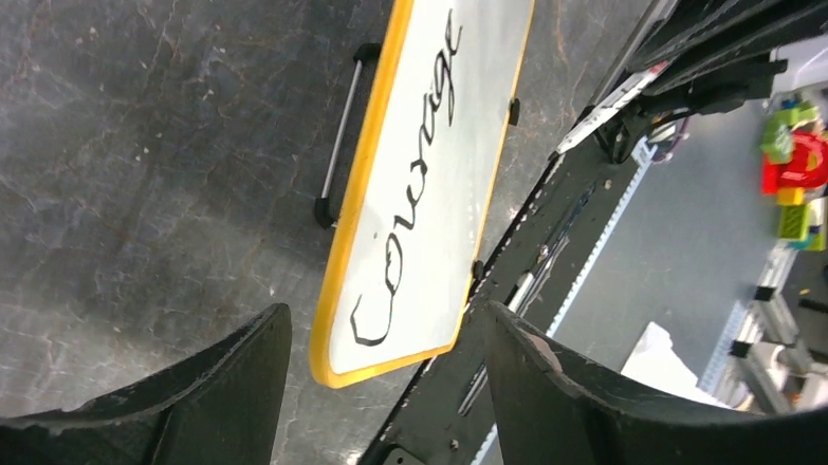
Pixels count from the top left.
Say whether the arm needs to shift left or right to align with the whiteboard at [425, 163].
My answer: right.
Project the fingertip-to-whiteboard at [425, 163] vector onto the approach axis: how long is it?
Around 9.7 cm forward.
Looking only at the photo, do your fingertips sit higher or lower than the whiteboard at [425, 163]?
In the photo, the fingertips appear lower than the whiteboard at [425, 163].
